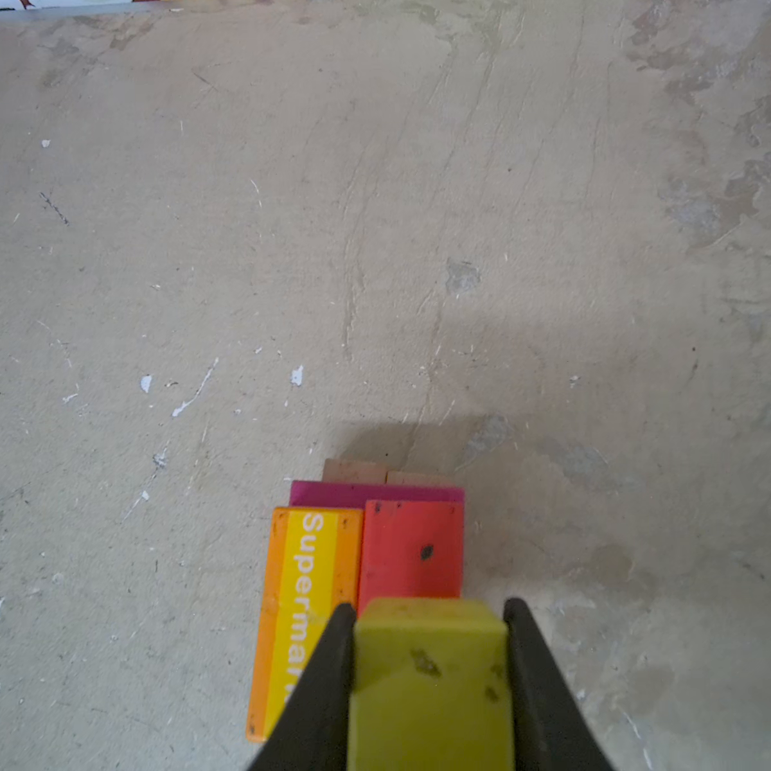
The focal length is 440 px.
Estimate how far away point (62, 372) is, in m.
0.205
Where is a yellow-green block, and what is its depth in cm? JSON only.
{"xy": [429, 700], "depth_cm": 7.4}
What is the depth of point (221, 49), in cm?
25.9
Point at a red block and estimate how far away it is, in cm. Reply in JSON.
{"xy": [412, 531], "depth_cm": 12.9}
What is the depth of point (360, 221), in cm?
21.4
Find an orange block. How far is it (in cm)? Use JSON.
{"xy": [317, 536], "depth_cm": 13.1}
